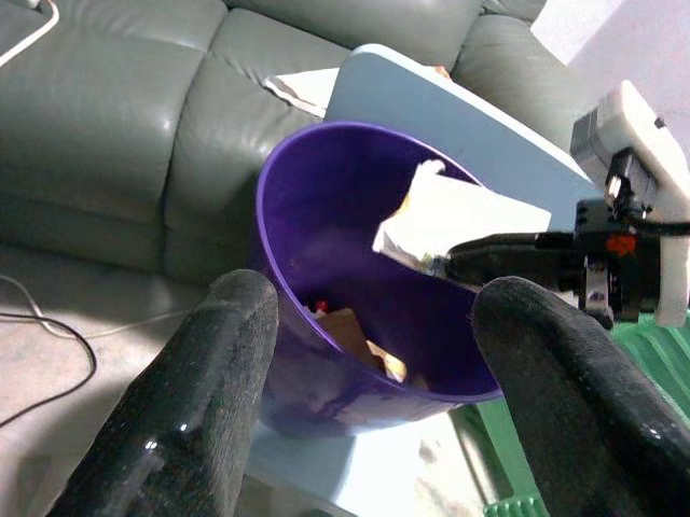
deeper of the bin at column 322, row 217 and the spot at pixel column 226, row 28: The spot at pixel column 226, row 28.
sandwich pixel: Not visible.
